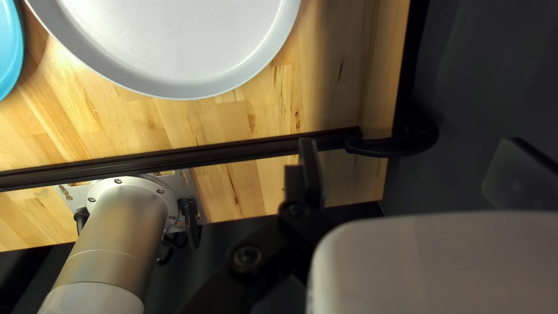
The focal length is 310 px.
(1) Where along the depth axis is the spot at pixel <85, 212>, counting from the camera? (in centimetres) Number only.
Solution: 45.2
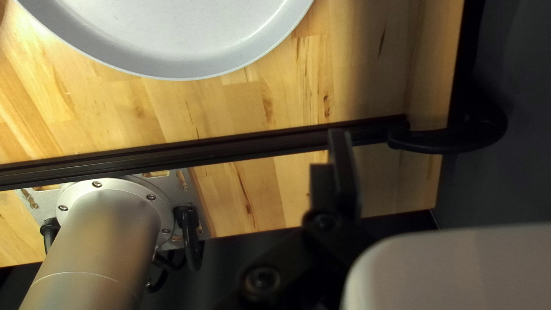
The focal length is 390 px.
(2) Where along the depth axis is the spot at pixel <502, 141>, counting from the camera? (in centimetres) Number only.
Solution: 44.3
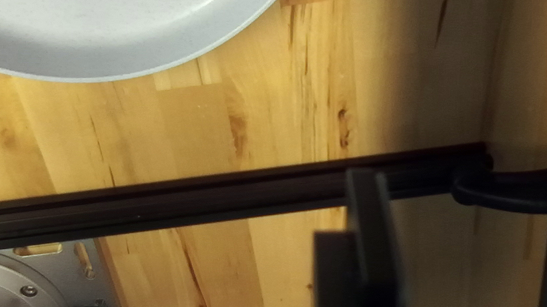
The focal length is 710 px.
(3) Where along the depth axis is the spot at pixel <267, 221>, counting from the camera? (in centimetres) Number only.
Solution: 43.5
